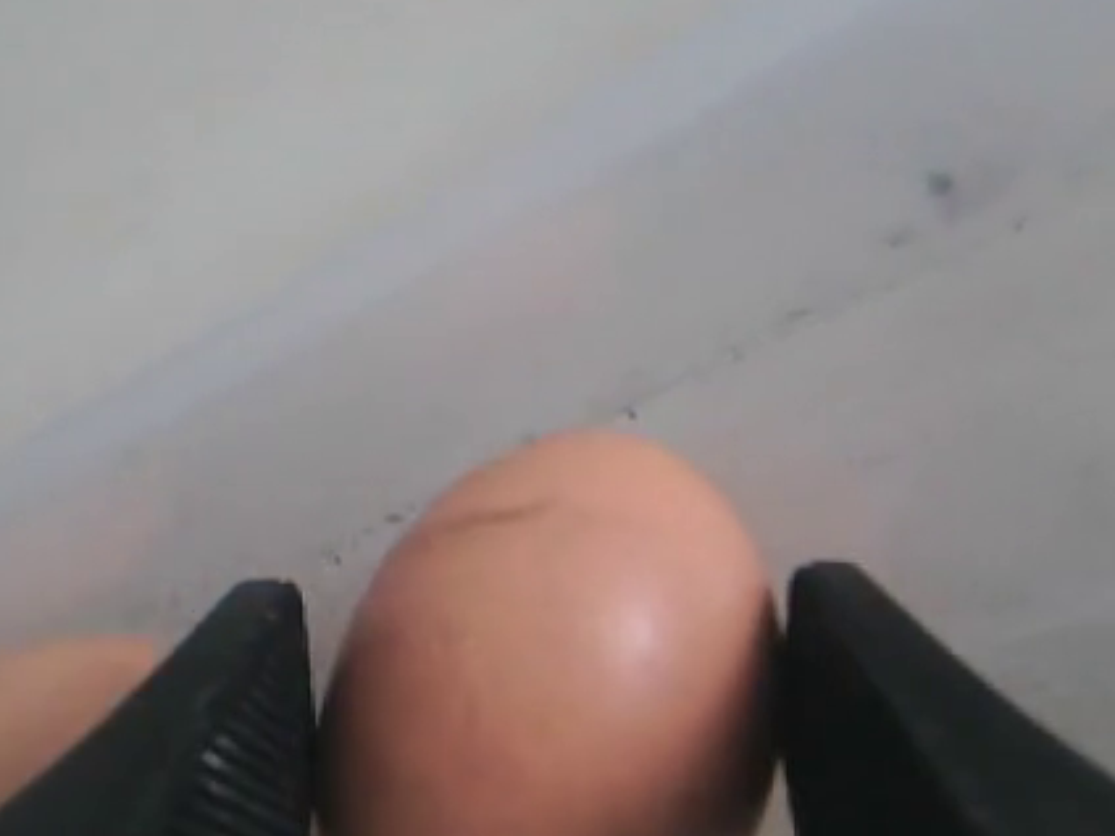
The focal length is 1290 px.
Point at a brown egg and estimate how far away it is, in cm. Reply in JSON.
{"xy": [545, 726], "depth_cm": 10.7}
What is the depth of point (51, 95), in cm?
21.9
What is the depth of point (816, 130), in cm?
15.3
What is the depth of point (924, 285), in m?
0.142
